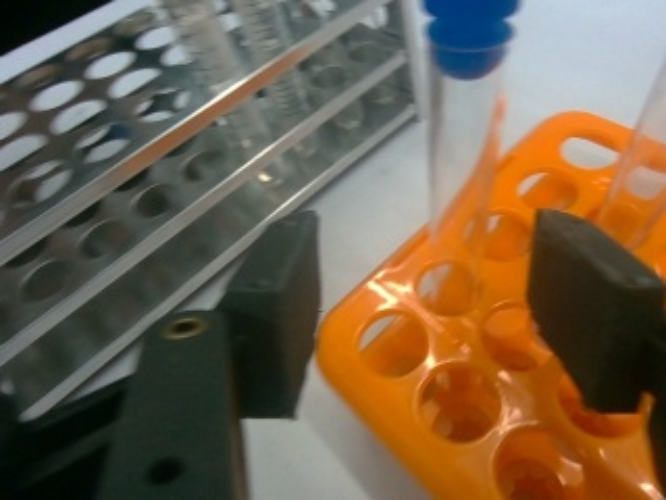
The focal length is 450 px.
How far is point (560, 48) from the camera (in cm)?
25.7
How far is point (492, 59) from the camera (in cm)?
7.3
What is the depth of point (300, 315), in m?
0.085
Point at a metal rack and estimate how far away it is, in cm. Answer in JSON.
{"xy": [125, 161], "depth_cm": 14.5}
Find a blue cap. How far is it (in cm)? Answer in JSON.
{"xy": [469, 32], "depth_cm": 6.9}
